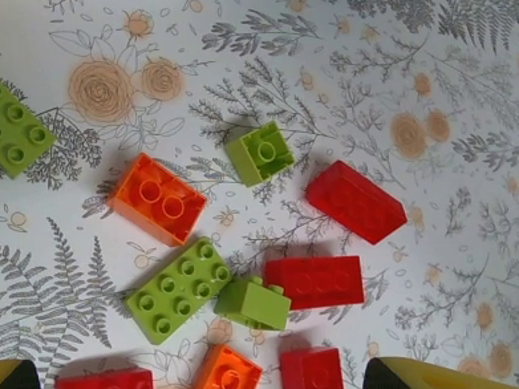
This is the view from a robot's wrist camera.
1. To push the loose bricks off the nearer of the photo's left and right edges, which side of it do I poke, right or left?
Right
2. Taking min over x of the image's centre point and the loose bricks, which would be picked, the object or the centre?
The object
